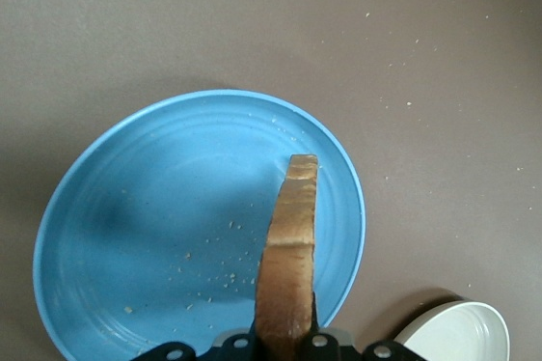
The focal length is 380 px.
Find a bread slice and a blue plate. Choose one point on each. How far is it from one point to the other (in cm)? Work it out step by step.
Bread slice: pixel (284, 298), depth ≈ 12.1 cm
Blue plate: pixel (150, 239), depth ≈ 22.5 cm
Gap across the image ≈ 8.8 cm
Depth gap = 22.5 - 12.1 = 10.4 cm
Total distance = sqrt(gap across the image^2 + depth gap^2) = sqrt(8.8^2 + 10.4^2) = 13.6 cm
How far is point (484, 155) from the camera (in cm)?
36.4
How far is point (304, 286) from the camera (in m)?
0.124
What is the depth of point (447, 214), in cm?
35.6
